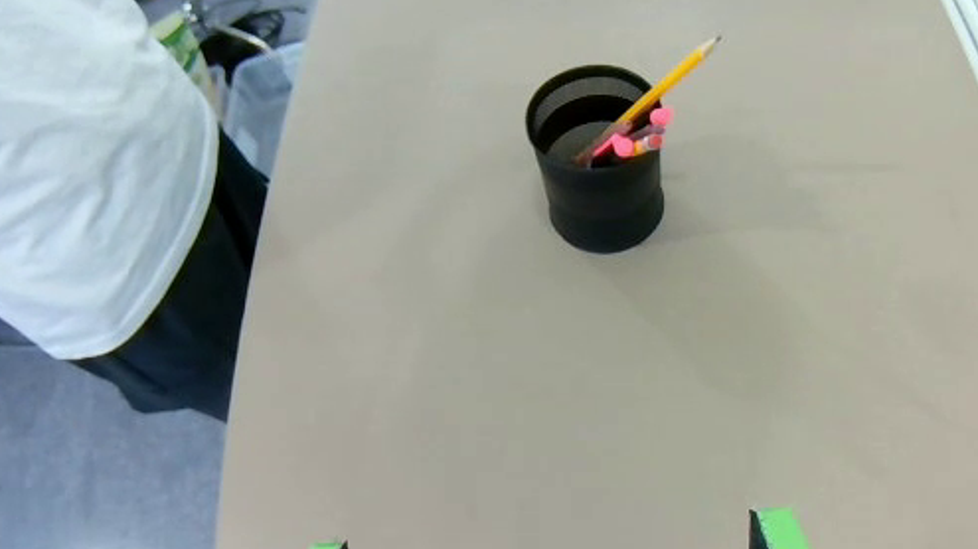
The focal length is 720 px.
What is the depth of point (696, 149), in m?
0.513
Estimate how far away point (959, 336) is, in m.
0.429
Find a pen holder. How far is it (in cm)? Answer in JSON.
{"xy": [603, 206], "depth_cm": 43.7}
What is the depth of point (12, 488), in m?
1.636
